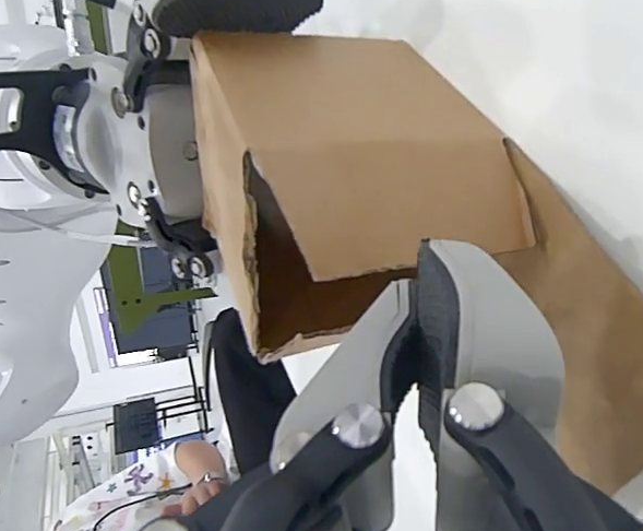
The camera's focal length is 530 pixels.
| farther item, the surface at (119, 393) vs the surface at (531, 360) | the surface at (119, 393) |
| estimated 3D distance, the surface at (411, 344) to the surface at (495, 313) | 22 mm |
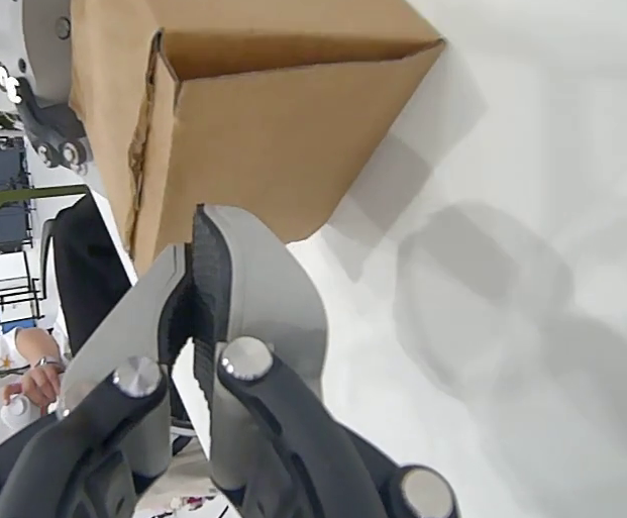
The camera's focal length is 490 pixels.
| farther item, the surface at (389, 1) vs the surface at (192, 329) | the surface at (389, 1) |
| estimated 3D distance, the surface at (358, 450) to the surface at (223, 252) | 47 mm |
